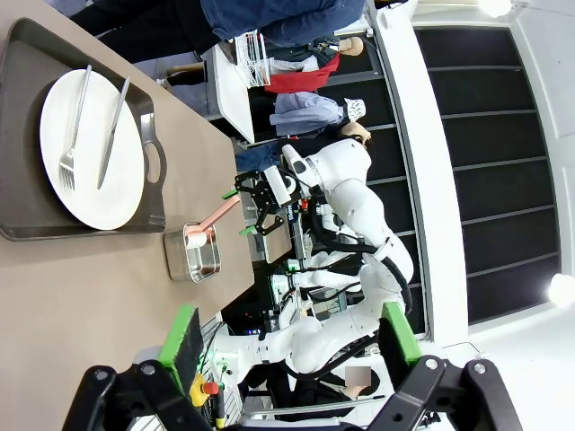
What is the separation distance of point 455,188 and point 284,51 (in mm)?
3345

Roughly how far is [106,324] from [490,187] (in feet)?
17.08

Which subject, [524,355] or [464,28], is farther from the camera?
[464,28]

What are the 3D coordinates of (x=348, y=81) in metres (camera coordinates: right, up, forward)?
(0.974, 2.206, 4.793)

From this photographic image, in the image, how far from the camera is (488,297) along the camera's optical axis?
13.990ft

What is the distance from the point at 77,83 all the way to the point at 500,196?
531.2 cm

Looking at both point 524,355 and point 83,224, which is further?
point 524,355

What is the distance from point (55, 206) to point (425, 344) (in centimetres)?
499.6

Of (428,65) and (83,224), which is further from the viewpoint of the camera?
(428,65)

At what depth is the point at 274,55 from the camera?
2.23m

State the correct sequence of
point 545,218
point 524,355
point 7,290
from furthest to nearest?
1. point 545,218
2. point 524,355
3. point 7,290

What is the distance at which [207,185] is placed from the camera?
955 mm

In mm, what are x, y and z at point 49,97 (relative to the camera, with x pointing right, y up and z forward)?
(-311, 162, 327)

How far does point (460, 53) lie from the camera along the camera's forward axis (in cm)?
444.2

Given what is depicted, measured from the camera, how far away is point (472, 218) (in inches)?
171.17

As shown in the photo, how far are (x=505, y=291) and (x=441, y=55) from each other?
3.94m

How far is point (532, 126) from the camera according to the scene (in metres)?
4.21

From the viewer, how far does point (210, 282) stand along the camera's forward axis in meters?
0.85

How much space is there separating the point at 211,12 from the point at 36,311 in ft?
3.33

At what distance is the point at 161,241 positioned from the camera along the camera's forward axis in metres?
0.63

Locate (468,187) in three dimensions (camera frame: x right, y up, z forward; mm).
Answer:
(2728, 502, 4368)

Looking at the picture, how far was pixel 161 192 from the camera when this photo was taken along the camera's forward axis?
2.042ft

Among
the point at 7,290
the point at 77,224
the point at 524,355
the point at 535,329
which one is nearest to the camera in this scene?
the point at 7,290
